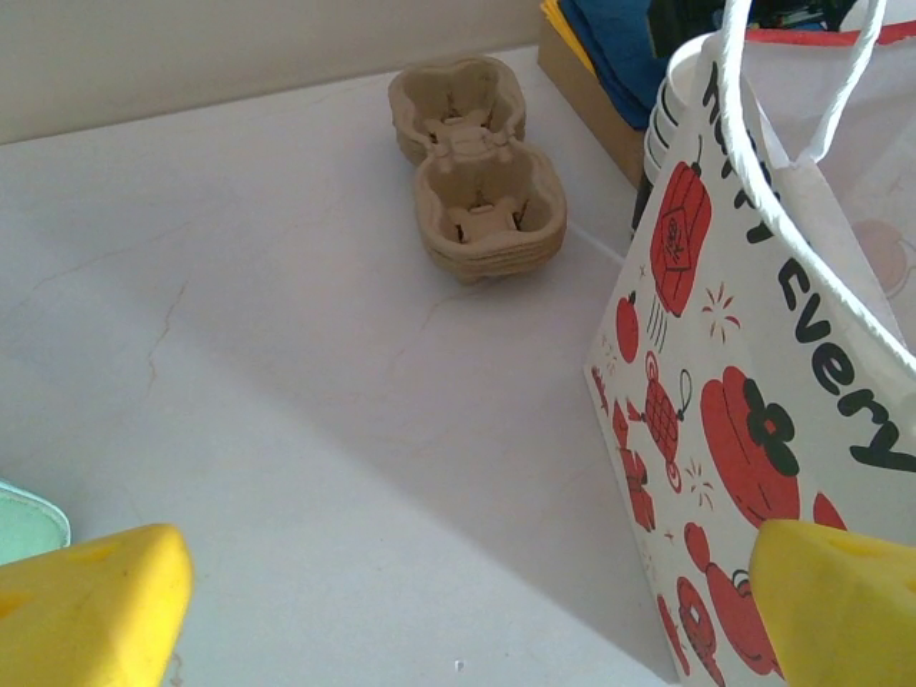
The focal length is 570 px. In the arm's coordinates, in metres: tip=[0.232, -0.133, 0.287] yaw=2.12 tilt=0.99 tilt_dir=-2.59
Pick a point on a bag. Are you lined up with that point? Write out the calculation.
Bag: at (752, 365)
Spot straight below the gripper: (471, 641)
Offset right in the image ~ 0.091 m
Offset up in the image ~ 0.067 m
Image right, in the arm's axes = (cos(yaw), sin(yaw)) = (cos(2.12), sin(2.12)) = (-0.522, 0.853)
Image up, in the arm's axes = (-sin(yaw), cos(yaw)) = (-0.853, -0.522)
Move = offset right * image right + offset up * image up = 0.091 * (-0.522, 0.853) + 0.067 * (-0.853, -0.522) = (-0.105, 0.043) m
Target = tip + move = (0.232, -0.133) + (-0.105, 0.043) = (0.127, -0.090) m
Length of the move = sqrt((-0.105)**2 + 0.043**2) = 0.113 m
Lined up (within 0.02 m)? 0.113 >= 0.02, so no
